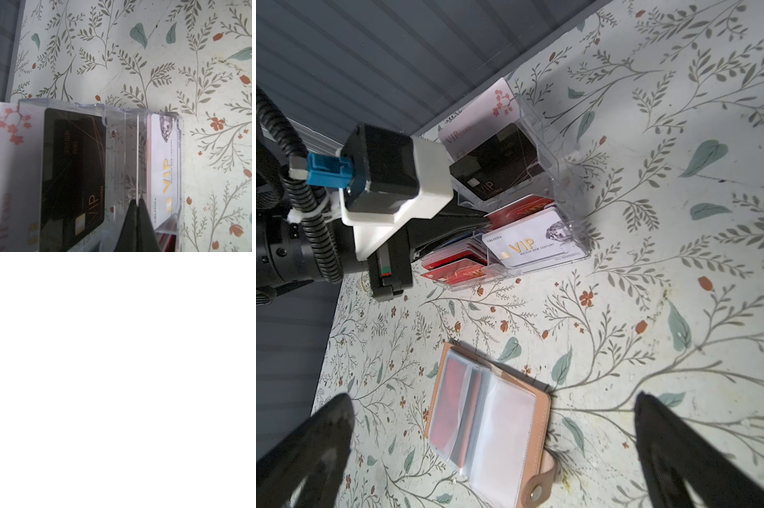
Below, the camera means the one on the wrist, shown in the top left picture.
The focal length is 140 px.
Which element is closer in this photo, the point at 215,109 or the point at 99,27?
the point at 215,109

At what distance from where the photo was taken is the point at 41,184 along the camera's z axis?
89mm

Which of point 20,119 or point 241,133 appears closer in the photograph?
point 20,119

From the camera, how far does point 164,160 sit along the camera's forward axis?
123 millimetres

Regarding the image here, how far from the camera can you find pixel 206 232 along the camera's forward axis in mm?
137

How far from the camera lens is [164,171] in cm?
12.2

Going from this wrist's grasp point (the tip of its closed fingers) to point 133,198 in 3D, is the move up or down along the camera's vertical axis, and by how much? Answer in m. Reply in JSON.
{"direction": "down", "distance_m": 0.024}

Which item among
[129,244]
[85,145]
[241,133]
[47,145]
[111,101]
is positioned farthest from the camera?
[111,101]

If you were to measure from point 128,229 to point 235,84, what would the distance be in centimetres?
15.3

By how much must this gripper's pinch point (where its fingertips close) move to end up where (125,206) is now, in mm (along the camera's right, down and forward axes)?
(-7, 32, 63)

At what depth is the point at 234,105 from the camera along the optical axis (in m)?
0.133

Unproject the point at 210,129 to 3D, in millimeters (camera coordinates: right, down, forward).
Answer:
(88, 3, 140)

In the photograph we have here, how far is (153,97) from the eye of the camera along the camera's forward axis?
163 mm

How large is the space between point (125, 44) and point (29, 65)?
160 mm

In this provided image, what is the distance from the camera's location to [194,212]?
0.465ft

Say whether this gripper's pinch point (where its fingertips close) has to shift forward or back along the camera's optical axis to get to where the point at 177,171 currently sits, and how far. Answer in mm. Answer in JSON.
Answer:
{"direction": "forward", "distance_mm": 44}

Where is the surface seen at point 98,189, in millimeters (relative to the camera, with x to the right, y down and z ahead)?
(-22, 49, 120)

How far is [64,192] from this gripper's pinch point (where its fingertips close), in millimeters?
48

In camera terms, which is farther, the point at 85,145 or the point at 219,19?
the point at 219,19

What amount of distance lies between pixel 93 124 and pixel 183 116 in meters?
0.096

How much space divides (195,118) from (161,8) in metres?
0.127

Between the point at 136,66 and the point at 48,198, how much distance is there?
14.9cm

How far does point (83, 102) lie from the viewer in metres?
0.196

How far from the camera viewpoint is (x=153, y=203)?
0.364 feet

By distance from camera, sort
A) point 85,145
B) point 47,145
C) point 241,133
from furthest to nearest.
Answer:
1. point 241,133
2. point 85,145
3. point 47,145

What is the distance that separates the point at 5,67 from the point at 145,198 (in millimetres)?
324

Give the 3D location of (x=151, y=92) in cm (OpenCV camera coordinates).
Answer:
(3.0, -3.7, 16.4)
